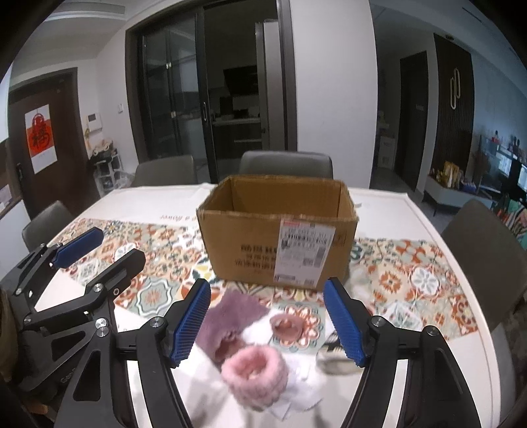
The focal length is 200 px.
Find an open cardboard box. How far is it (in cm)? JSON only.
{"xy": [280, 240], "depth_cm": 28.6}
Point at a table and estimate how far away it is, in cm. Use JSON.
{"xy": [405, 217], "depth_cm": 51.9}
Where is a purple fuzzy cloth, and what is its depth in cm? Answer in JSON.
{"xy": [231, 316], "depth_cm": 28.3}
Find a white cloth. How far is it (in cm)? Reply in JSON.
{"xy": [296, 392], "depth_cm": 19.7}
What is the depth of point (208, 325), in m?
0.251
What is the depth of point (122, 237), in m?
0.514
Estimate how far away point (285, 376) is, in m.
0.195
